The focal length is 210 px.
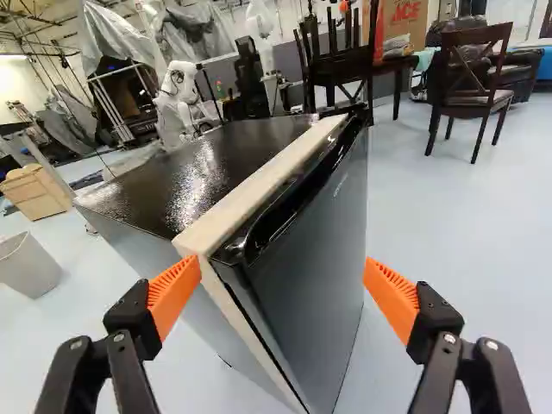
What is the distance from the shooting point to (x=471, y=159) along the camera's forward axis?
1617mm

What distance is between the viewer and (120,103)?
4278mm

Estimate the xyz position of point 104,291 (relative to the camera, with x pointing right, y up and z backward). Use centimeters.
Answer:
(-115.1, -47.9, -127.7)

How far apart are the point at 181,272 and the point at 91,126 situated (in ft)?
27.085

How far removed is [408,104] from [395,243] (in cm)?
323.8

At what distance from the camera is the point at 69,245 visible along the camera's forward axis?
1.858 metres

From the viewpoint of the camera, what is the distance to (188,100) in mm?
2093

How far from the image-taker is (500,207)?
3.851ft

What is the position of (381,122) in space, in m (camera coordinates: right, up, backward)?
(1.331, 1.311, -2.829)

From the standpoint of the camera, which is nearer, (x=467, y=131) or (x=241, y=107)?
(x=467, y=131)

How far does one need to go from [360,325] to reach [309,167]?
790mm

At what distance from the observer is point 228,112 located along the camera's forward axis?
2614mm

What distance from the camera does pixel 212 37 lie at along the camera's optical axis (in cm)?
314.2

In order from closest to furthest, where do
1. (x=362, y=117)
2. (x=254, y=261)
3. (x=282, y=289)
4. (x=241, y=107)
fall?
(x=254, y=261) < (x=282, y=289) < (x=362, y=117) < (x=241, y=107)

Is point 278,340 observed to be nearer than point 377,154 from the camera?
Yes

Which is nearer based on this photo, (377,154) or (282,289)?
(282,289)

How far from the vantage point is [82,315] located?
1.162 metres

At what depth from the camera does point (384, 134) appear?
244.4cm

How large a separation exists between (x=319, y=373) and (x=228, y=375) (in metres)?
0.541

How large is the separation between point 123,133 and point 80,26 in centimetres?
190.0

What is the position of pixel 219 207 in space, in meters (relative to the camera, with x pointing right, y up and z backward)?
(-0.072, 0.010, -0.223)

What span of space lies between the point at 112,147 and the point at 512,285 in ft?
24.928

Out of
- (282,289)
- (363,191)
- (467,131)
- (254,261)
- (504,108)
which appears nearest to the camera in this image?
(254,261)
